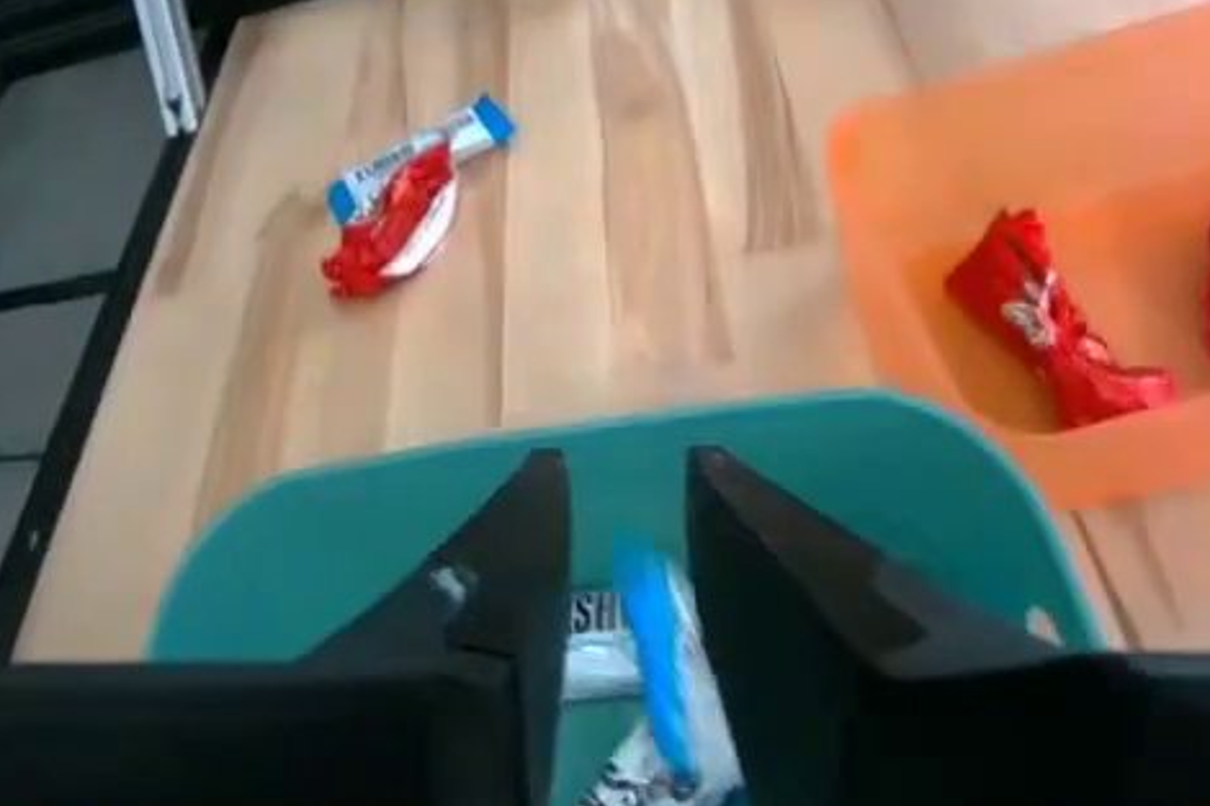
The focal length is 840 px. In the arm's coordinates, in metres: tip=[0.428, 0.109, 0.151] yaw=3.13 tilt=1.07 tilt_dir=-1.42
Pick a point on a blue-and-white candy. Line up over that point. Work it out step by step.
Blue-and-white candy: pixel (655, 647)
Where the gripper would land: (768, 765)
Error right in the picture ~ -0.023 m
Error up in the picture ~ 0.024 m
Picture right, in the arm's axes = (cos(yaw), sin(yaw)) = (cos(3.13), sin(3.13)) = (-1.000, 0.012)
Picture up, in the arm's axes = (-sin(yaw), cos(yaw)) = (-0.012, -1.000)
Move = error right * picture right + error up * picture up = -0.023 * (-1.000, 0.012) + 0.024 * (-0.012, -1.000) = (0.023, -0.024) m
New position = tip + move = (0.428, 0.109) + (0.023, -0.024) = (0.451, 0.085) m
Distance to move = sqrt(0.023**2 + (-0.024)**2) = 0.033 m
Lined up before moving (within 0.02 m)? 0.033 >= 0.02, so no
